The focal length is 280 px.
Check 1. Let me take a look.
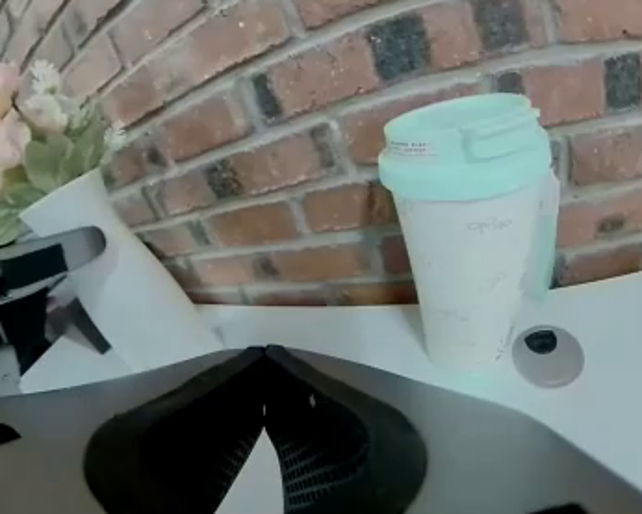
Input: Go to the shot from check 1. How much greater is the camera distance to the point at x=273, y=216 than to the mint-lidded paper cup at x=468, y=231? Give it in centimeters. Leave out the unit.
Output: 15.1
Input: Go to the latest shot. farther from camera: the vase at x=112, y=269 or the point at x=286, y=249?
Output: point at x=286, y=249
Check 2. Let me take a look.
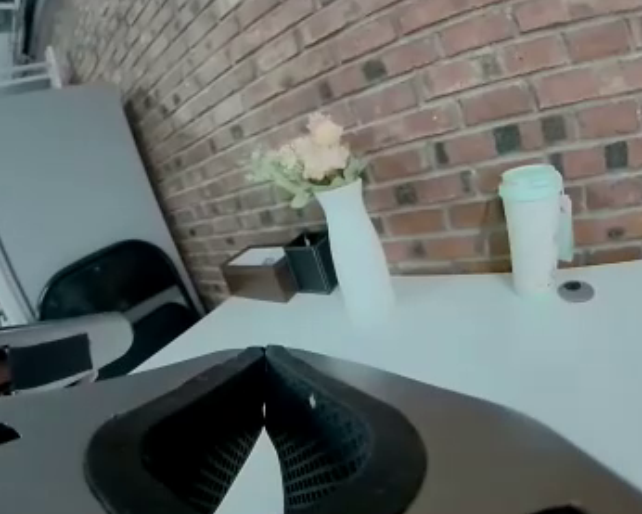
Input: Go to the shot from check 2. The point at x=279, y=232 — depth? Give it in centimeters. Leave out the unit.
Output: 71.5
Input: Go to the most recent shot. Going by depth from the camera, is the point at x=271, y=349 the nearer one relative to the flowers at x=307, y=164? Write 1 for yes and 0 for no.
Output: 1
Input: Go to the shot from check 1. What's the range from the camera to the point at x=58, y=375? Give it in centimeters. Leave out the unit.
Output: 32.0
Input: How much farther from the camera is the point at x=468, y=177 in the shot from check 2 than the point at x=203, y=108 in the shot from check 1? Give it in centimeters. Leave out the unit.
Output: 24.1
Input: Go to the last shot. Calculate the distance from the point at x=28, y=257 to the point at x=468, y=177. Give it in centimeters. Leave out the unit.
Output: 99.4
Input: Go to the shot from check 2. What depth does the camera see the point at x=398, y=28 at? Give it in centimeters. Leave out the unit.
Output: 37.8
